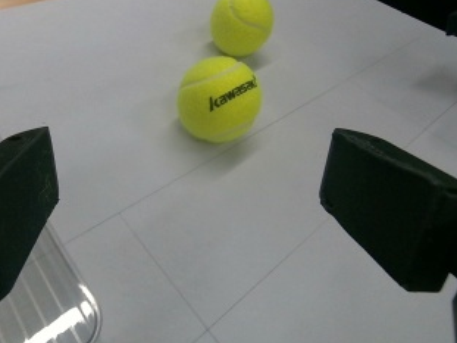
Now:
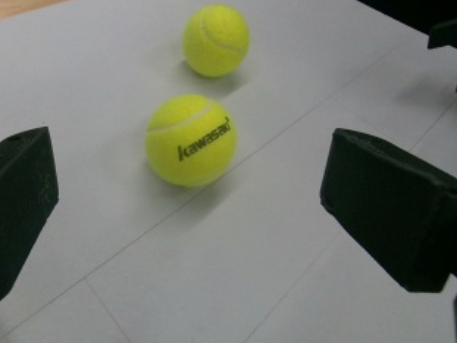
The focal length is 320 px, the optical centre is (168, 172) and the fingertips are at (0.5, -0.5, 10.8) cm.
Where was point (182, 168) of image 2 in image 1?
[212, 119]
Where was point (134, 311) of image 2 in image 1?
[164, 243]
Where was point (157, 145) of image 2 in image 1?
[190, 97]
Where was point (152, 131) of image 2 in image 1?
[185, 86]
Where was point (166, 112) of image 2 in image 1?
[199, 69]
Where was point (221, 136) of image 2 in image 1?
[248, 90]
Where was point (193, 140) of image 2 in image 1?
[223, 92]
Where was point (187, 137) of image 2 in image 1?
[218, 89]
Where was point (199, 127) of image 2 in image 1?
[229, 80]
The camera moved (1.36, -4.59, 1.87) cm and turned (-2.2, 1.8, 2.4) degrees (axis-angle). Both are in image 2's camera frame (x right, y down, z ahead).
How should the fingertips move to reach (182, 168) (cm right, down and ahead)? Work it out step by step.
Match in image 1: (212, 119)
Lens distortion: small
Without the rotation = (212, 119) rotated by (2.2, -1.8, -2.4) degrees = (200, 105)
Shift in y = 105 - 168 = -63 px
Pixels from centre = 105 - 172 = -67 px
Depth = (focal length * move down - pixels from centre * move ahead) / shift = (320 * (-4.59) - (-67) * 1.87) / (-63) = (-1468.8 - (-125.29)) / (-63) = -1343.51 / (-63) = 21.3 cm
Right of the camera = (x - centre x) * depth / focal length = (182 - 168) * 21.3 / 320 = 0.9 cm
Down from the camera = (y - centre y) * depth / focal length = (168 - 172) * 21.3 / 320 = -0.3 cm
Offset = (right, down, depth) - fingertips = (0.9, -0.3, 21.3) - (0.5, -0.5, 10.8) = (0.4, 0.2, 10.5) cm
Between the fingers? no
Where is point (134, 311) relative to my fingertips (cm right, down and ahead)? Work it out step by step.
Match in image 1: (164, 243)
Lens distortion: small
Without the rotation = (164, 243) rotated by (2.2, -1.8, -2.4) degrees = (157, 231)
Shift in y = 231 - 311 = -80 px
Pixels from centre = 231 - 172 = 59 px
Depth = (focal length * move down - pixels from centre * move ahead) / shift = (320 * (-4.59) - 59 * 1.87) / (-80) = (-1468.8 - 110.33) / (-80) = -1579.13 / (-80) = 19.7 cm
Right of the camera = (x - centre x) * depth / focal length = (134 - 168) * 19.7 / 320 = -2.1 cm
Down from the camera = (y - centre y) * depth / focal length = (311 - 172) * 19.7 / 320 = 8.6 cm
Offset = (right, down, depth) - fingertips = (-2.1, 8.6, 19.7) - (0.5, -0.5, 10.8) = (-2.6, 9.1, 8.9) cm
Between the fingers? no
